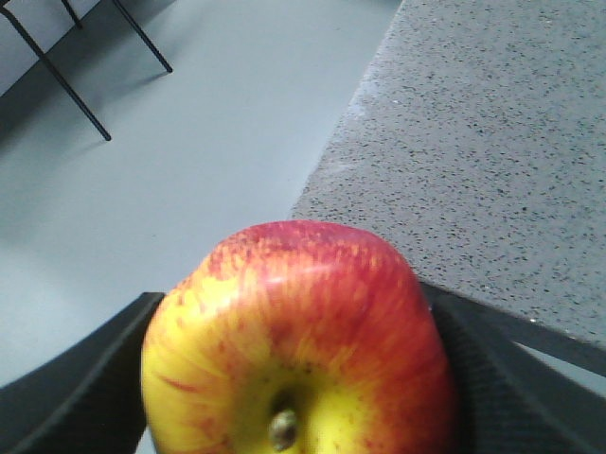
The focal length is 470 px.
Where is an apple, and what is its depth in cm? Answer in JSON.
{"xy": [297, 344], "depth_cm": 8.7}
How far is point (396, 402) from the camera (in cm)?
8.7
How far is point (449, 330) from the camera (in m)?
0.100
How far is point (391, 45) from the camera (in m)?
0.415
